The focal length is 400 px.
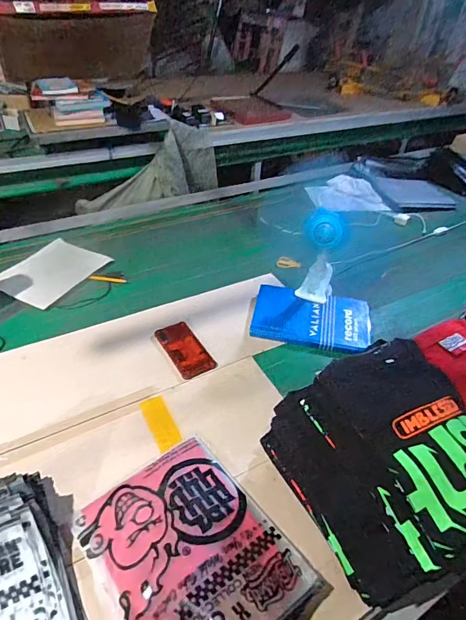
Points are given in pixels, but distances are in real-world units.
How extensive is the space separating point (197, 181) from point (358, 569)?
1795 millimetres

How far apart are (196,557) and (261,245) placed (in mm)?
858

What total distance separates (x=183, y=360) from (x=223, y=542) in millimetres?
384

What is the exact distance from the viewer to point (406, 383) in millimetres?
578

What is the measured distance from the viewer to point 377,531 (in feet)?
1.745

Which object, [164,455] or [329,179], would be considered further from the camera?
[329,179]

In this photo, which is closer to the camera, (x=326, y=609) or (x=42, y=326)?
(x=326, y=609)

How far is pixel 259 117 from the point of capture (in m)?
2.392

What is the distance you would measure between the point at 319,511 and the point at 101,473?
0.367 meters

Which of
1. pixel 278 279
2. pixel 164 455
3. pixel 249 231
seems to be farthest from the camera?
pixel 249 231

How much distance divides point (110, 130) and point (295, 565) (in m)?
1.795

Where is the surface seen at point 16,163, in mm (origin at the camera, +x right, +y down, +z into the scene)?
(-927, -629, 1710)

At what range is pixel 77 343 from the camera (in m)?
0.918

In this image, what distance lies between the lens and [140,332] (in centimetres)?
93.9

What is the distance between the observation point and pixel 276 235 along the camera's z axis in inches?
47.25

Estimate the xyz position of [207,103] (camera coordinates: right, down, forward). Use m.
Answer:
(-0.159, -1.270, 2.450)

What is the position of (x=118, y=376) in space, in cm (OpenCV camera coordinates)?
(-24.1, 14.0, 84.2)

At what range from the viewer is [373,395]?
0.556 meters

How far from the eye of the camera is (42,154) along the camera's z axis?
68.40 inches

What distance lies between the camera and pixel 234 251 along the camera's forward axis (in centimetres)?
121.9

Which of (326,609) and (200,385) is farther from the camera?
(200,385)

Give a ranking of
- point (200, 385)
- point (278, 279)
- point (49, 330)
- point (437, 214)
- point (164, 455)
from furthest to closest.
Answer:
1. point (437, 214)
2. point (278, 279)
3. point (49, 330)
4. point (200, 385)
5. point (164, 455)

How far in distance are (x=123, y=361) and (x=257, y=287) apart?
0.398 meters
